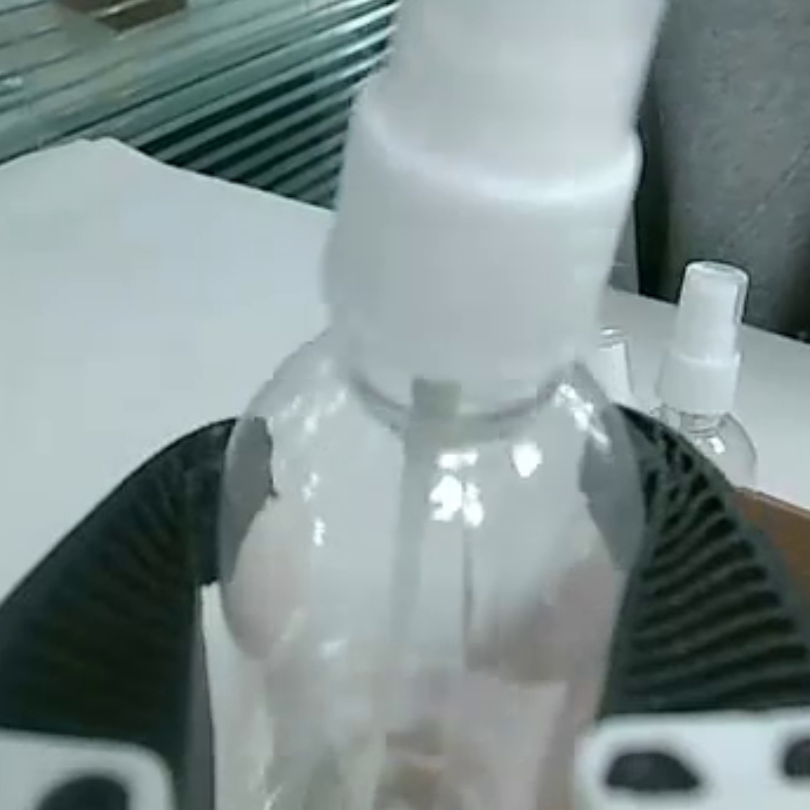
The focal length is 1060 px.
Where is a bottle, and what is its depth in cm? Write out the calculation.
Pixel: (698, 377)
Edges: (661, 376), (738, 373)
Span in the image = sqrt((738 - 661)^2 + (376 - 373)^2) = 77 px
Physical span ≈ 2.2 cm
Depth = focal length * physical span / span in the image = 1060 * 2.2 / 77 = 30.3 cm
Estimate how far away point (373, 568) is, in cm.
10.3
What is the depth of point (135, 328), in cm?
57.5
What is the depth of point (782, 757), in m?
0.075
